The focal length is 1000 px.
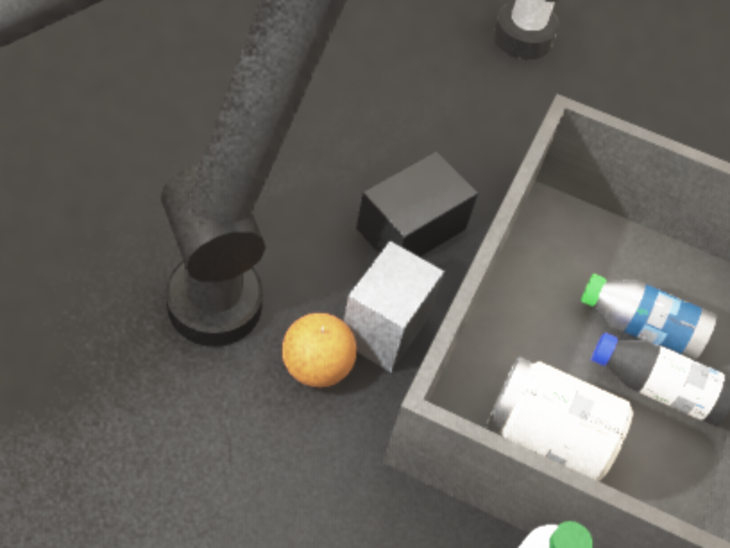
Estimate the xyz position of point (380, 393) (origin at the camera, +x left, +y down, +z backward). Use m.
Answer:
(-0.015, 0.115, -0.962)

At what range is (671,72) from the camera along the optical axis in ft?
4.106

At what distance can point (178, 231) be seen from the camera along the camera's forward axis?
0.853 meters

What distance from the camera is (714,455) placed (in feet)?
3.163

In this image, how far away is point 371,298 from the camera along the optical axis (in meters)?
0.917

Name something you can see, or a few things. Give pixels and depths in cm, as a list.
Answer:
- box (417, 206): 101.2 cm
- jar (560, 418): 88.0 cm
- bottle (652, 314): 98.8 cm

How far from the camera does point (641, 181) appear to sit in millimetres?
1063

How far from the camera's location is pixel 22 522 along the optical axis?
0.851m

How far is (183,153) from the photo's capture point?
109.7cm

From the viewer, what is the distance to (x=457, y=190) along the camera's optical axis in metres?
1.029
